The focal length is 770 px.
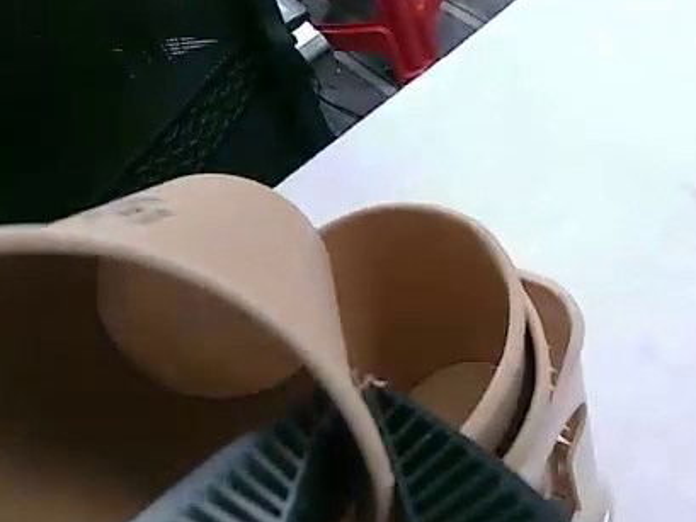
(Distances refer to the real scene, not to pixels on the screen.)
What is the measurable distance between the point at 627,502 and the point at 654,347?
6.2cm

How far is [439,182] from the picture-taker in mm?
366

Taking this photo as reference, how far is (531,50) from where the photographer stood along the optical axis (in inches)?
15.12

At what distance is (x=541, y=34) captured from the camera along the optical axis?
0.386m

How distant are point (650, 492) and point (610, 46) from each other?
0.689ft

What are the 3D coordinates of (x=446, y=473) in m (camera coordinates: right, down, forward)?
(0.013, 0.029, 0.105)

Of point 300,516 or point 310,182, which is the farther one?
point 310,182

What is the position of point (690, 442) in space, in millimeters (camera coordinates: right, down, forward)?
(131, 70, 293)

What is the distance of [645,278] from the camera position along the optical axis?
323 millimetres

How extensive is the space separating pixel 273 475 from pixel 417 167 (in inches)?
11.17

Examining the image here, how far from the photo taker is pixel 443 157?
0.372 m

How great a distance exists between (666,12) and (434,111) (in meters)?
0.122

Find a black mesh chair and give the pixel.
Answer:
(57, 34)

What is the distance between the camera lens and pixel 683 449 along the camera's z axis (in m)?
0.293

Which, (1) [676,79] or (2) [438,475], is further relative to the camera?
(1) [676,79]

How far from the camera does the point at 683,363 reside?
0.306m

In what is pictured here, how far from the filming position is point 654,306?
31.7cm

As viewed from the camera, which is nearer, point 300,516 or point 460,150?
point 300,516

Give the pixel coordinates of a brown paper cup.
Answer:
[106, 340]
